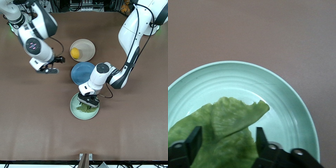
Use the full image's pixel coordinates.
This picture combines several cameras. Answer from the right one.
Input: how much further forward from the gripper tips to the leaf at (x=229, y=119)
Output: 0.6 centimetres
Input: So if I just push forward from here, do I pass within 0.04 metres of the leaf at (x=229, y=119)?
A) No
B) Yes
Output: B
